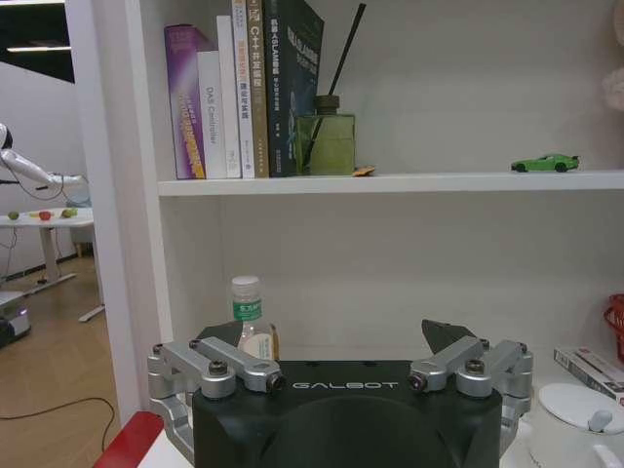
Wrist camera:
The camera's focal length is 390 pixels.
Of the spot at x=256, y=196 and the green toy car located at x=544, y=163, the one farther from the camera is the spot at x=256, y=196.
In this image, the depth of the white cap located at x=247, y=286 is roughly 0.535 metres.
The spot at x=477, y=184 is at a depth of 0.460 metres.
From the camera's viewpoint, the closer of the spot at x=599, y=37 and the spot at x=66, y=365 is the spot at x=599, y=37.
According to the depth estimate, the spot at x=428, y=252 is 0.718 metres from the camera.
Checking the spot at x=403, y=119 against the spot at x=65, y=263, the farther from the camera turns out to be the spot at x=65, y=263.
